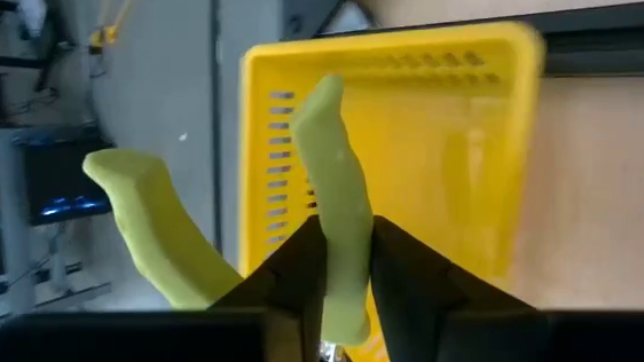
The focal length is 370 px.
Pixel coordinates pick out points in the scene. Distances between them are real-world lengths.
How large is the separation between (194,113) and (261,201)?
161.8 centimetres

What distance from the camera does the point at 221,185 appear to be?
1.597 meters

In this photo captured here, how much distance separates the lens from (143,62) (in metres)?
1.876

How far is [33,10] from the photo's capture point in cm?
237.9

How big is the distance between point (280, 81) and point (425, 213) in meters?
0.089

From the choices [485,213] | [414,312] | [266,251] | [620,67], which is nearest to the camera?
[414,312]

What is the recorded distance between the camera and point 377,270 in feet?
0.313

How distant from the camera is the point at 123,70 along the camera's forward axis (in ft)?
6.645

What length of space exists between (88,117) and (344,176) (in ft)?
9.160

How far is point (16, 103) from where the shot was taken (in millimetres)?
2516

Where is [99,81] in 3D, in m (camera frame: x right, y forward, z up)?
(-1.370, 2.231, 0.610)

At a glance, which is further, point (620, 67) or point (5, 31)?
point (5, 31)

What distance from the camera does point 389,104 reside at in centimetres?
17.5

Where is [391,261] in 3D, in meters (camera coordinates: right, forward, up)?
(0.016, 0.085, -0.018)

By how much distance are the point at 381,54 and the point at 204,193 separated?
165.3cm

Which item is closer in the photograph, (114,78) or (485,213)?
(485,213)

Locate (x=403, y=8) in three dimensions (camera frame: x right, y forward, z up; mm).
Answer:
(38, 173, 81)

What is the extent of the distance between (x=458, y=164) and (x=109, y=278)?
2774 mm

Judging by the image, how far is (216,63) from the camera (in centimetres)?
152.2

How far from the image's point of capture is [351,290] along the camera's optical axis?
0.338 ft

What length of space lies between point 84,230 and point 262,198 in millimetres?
2946

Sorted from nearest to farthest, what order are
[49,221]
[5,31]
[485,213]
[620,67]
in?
[620,67]
[485,213]
[49,221]
[5,31]

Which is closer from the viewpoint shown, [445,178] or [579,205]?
[579,205]
